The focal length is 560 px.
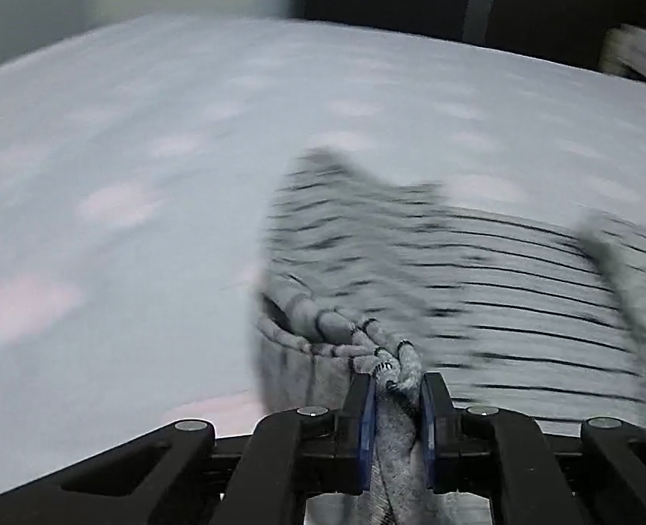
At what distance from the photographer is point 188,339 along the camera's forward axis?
0.32 meters

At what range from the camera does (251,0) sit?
2.23 m

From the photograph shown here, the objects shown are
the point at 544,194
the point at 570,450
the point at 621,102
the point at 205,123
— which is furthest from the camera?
the point at 621,102

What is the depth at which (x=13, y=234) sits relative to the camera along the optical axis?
39.2 cm

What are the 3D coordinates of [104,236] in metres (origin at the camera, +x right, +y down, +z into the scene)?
(-0.167, -0.019, 0.402)

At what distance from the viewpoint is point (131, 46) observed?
0.99 meters

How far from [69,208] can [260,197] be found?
0.546 ft

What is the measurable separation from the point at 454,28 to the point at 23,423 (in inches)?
91.89

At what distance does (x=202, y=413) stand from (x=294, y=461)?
0.20 metres

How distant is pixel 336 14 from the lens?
7.403 feet

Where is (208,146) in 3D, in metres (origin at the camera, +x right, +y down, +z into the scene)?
(-0.123, -0.121, 0.570)

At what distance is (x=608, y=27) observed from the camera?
203.8 centimetres

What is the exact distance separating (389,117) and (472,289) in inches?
15.83

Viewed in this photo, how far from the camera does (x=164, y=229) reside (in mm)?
418

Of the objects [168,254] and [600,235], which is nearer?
[168,254]

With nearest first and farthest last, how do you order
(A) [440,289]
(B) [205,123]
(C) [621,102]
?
(A) [440,289], (B) [205,123], (C) [621,102]

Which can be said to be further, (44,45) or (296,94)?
(44,45)

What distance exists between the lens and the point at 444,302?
1.189 feet

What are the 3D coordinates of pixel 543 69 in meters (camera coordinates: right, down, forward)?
(0.525, -0.471, 1.218)

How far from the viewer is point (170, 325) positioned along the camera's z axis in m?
0.33

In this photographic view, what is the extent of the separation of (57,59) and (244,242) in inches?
28.99

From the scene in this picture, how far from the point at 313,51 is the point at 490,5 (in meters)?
1.46
